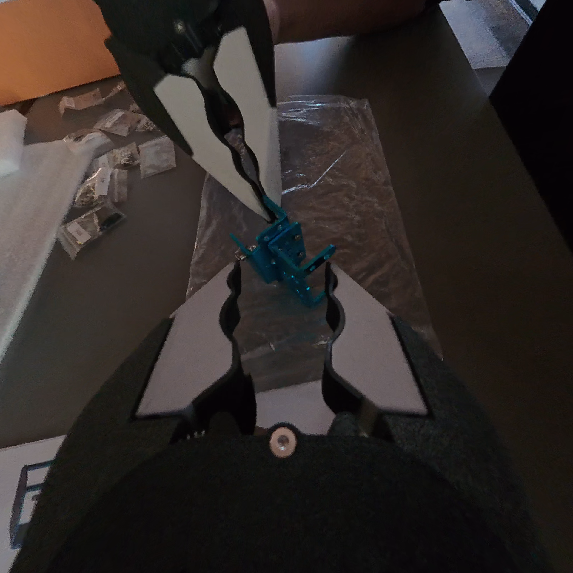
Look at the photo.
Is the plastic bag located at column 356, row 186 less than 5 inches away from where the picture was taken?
No.

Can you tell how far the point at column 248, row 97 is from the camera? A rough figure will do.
Roughly 6 inches.

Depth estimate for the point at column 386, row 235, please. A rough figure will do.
Roughly 8 inches.

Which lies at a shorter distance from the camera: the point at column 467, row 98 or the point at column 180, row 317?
The point at column 180, row 317 is closer.

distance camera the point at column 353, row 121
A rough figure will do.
Somewhere near 10 inches.

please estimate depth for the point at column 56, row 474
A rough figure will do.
The depth is 2 inches.

